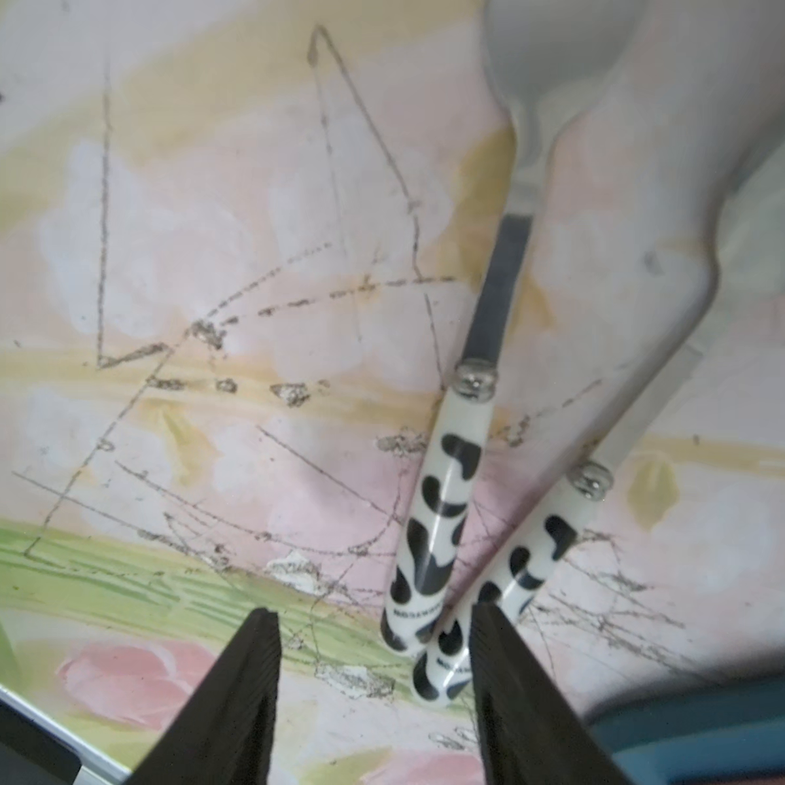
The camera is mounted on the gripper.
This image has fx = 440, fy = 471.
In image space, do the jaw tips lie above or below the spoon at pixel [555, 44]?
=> In the picture, the jaw tips are below the spoon at pixel [555, 44].
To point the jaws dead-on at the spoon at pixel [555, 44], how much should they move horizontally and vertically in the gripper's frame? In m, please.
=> You'd move 0.027 m to the right and 0.101 m up.
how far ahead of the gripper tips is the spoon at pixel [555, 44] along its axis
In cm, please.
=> Approximately 2.0 cm.
